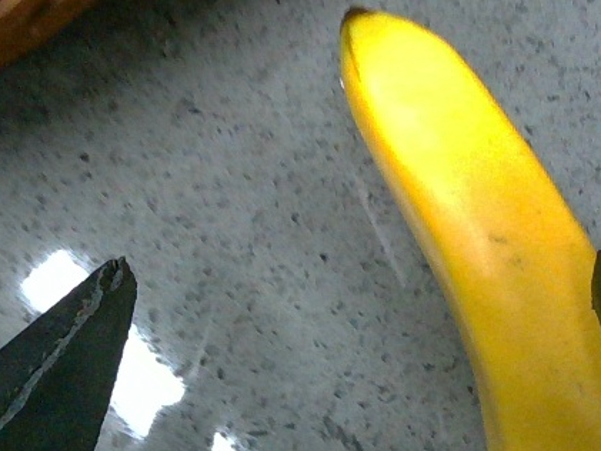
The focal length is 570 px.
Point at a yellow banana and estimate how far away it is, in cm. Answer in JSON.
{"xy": [510, 256], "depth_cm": 12.4}
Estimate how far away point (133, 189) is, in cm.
16.4
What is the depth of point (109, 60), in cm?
17.9
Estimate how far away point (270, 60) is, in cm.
17.8
